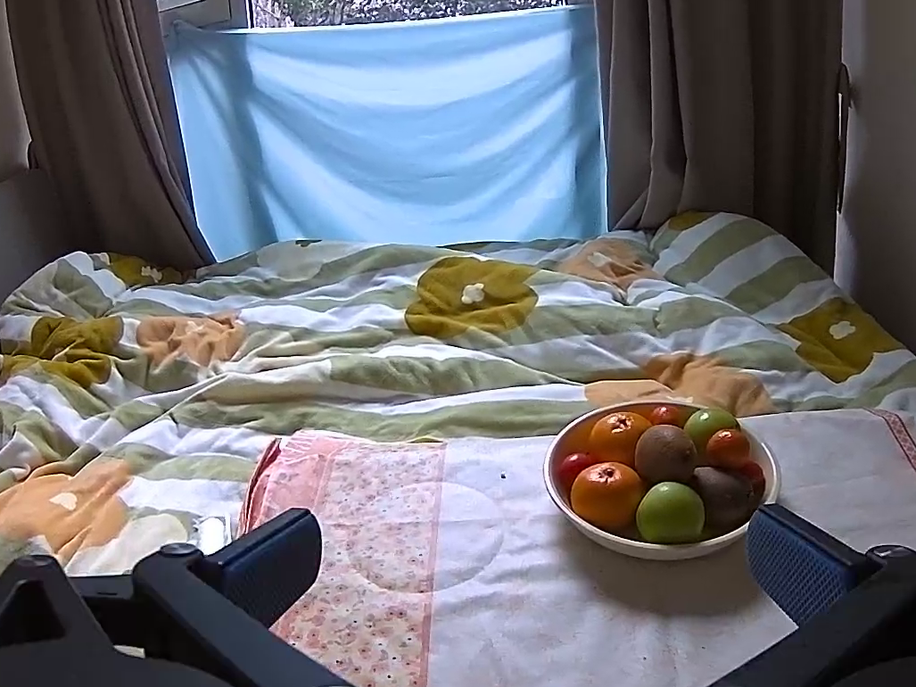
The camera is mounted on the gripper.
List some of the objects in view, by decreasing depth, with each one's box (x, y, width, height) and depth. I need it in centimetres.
1. light blue cloth: [168, 6, 438, 252]; 170.4 cm
2. white bowl: [545, 399, 235, 162]; 60.6 cm
3. green apple: [684, 408, 55, 44]; 57.5 cm
4. orange fruit: [588, 411, 63, 56]; 56.8 cm
5. red fruit: [706, 428, 45, 40]; 53.5 cm
6. brown kiwi: [634, 425, 64, 59]; 52.5 cm
7. orange fruit: [570, 462, 75, 69]; 51.1 cm
8. brown kiwi: [690, 467, 69, 67]; 50.8 cm
9. green apple: [636, 482, 70, 62]; 48.2 cm

